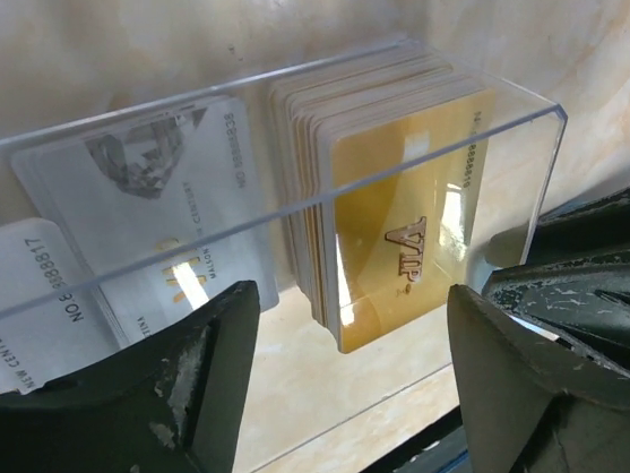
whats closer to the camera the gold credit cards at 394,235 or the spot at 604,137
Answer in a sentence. For the gold credit cards at 394,235 versus the spot at 604,137, closer to the camera is the gold credit cards at 394,235.
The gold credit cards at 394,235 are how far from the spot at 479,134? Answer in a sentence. Going straight from the spot at 479,134 to the gold credit cards at 394,235 covers 3.9 cm.
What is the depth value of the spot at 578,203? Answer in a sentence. In this image, the depth of the spot at 578,203 is roughly 28.2 cm.
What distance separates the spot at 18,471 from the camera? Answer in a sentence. The spot at 18,471 appears at a camera distance of 5.3 cm.
